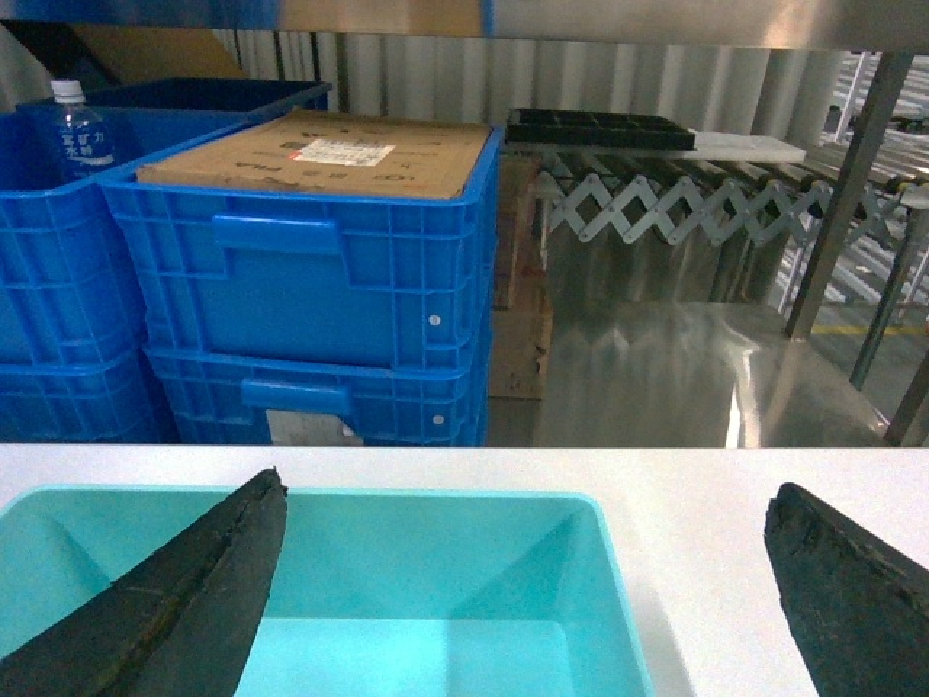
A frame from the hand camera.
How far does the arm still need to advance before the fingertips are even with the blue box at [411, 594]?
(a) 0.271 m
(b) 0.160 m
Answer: b
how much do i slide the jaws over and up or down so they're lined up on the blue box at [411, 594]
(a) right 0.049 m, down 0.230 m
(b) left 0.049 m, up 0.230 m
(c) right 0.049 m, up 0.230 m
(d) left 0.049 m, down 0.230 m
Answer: d
